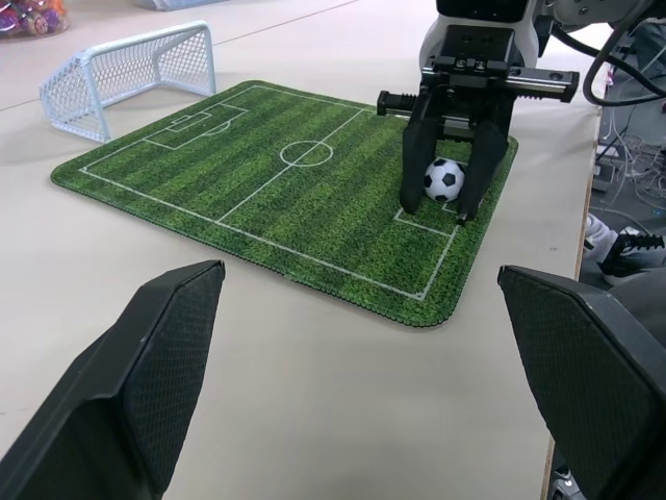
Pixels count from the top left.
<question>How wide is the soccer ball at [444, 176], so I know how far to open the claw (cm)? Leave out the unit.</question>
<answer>1.9</answer>
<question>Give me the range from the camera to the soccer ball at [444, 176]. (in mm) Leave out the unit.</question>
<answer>211</answer>
